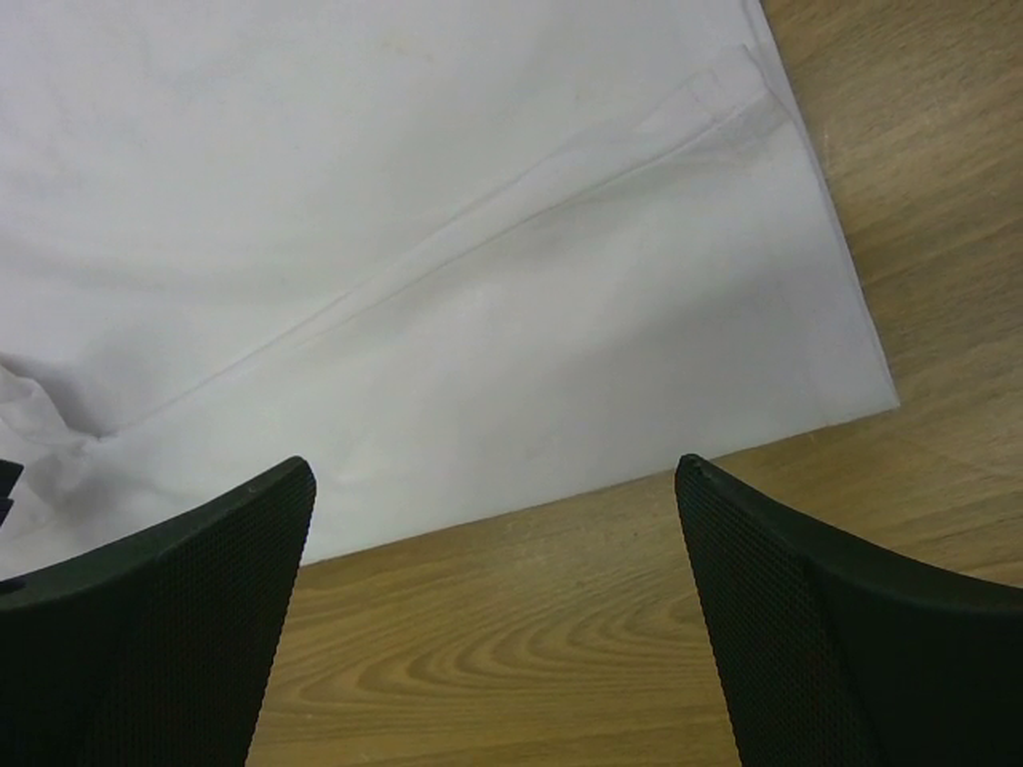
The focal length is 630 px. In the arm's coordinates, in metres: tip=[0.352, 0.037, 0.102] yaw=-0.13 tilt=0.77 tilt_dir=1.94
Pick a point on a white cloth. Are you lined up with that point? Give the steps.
White cloth: pixel (491, 256)
Where the gripper would land if lowered straight down: (600, 394)
Error right in the image ~ -0.042 m
Error up in the image ~ 0.049 m
Image right, in the arm's axes = (cos(yaw), sin(yaw)) = (cos(-0.13), sin(-0.13)) = (0.992, -0.130)
Image up, in the arm's axes = (-sin(yaw), cos(yaw)) = (0.130, 0.992)
Move = error right * image right + error up * image up = -0.042 * (0.992, -0.130) + 0.049 * (0.130, 0.992) = (-0.035, 0.054) m
Target = tip + move = (0.352, 0.037) + (-0.035, 0.054) = (0.317, 0.091) m
Distance to move = sqrt((-0.035)**2 + 0.054**2) = 0.064 m
Lined up (within 0.02 m)? 0.064 >= 0.02, so no
